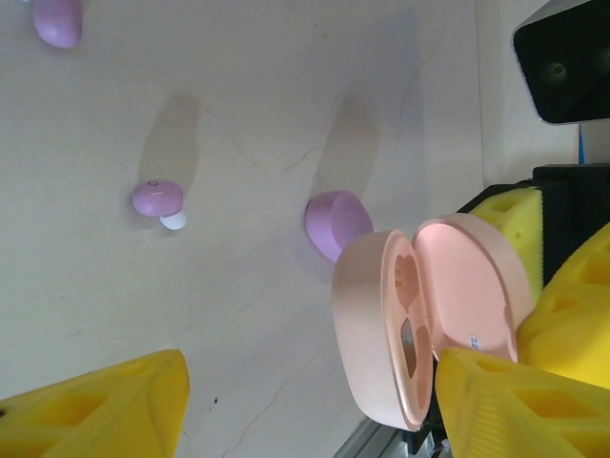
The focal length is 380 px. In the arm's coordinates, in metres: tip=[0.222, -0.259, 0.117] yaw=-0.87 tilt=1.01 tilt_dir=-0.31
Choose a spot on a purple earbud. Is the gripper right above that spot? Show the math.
Purple earbud: at (157, 197)
Where the gripper would land: (117, 317)
Gap right in the image ≈ 0.009 m
Gap up in the image ≈ 0.050 m
Image right, in the arm's axes = (cos(yaw), sin(yaw)) = (cos(-0.87), sin(-0.87)) = (0.645, -0.764)
Image up, in the arm's axes = (-sin(yaw), cos(yaw)) = (0.764, 0.645)
Move = gap right × image right + gap up × image up = 0.009 × (0.645, -0.764) + 0.050 × (0.764, 0.645) = (0.044, 0.025) m
New position = tip + move = (0.222, -0.259) + (0.044, 0.025) = (0.266, -0.234) m
Distance to move = √(0.044² + 0.025²) = 0.051 m
Lined up (within 0.02 m)? 0.051 ≥ 0.02, so no
